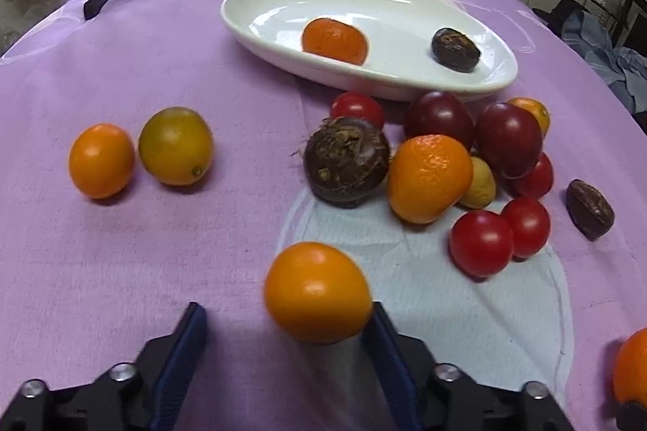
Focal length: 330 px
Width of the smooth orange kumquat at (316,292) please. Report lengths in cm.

3.8 centimetres

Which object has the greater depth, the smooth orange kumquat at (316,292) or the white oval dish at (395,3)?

The white oval dish

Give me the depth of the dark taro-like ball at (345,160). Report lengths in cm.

13.9 centimetres

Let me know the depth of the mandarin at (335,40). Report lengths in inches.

6.9 inches

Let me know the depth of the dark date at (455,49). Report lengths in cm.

20.6 centimetres

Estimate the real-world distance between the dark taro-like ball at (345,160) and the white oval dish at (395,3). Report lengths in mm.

281 millimetres

